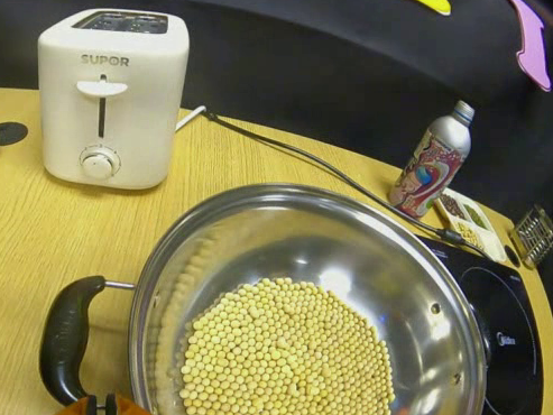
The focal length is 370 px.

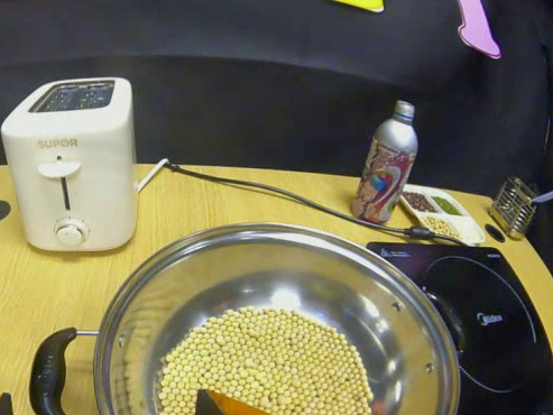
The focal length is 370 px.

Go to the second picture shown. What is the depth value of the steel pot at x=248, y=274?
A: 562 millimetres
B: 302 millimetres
B
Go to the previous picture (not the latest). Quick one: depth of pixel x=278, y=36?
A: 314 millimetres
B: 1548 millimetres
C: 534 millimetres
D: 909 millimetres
C
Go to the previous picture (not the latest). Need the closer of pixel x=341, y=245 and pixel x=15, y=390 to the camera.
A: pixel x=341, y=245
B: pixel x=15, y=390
B
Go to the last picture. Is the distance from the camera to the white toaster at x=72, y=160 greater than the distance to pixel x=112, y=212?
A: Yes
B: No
B
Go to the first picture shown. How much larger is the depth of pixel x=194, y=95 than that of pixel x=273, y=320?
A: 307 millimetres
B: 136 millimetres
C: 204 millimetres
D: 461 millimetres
A
